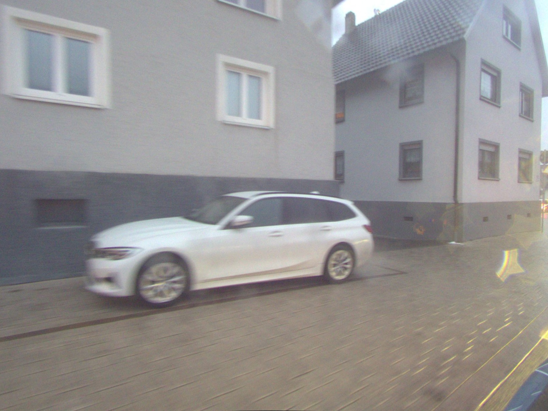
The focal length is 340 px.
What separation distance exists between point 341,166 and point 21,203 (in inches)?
530

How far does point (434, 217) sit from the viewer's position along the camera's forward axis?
12.6 m

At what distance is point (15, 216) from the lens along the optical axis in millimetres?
5068

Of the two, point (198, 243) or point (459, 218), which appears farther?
point (459, 218)

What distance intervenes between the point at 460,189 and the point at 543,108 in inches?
346

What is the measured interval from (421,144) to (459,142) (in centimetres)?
159

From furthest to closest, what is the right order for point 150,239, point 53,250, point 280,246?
point 53,250, point 280,246, point 150,239

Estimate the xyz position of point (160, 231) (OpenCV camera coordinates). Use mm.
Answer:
(-1413, 316, 4248)

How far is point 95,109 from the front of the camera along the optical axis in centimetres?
561

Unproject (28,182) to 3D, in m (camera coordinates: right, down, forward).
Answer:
(-3.70, -0.34, 5.13)

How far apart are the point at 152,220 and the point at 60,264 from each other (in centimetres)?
178

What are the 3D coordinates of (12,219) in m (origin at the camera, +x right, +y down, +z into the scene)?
(-3.88, 0.20, 5.03)

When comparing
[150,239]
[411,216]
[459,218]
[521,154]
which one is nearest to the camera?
[150,239]

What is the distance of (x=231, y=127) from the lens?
6.94 metres

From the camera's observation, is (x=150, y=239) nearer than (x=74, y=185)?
Yes

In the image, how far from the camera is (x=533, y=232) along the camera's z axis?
14538 millimetres

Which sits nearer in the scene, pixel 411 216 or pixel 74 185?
pixel 74 185

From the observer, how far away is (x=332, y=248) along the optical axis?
216 inches

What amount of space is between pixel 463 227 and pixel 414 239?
1604 mm

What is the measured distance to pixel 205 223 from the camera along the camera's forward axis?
15.0ft

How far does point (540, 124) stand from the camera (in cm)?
1593

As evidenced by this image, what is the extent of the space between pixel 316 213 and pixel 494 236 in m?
10.2

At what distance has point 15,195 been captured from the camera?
506 centimetres
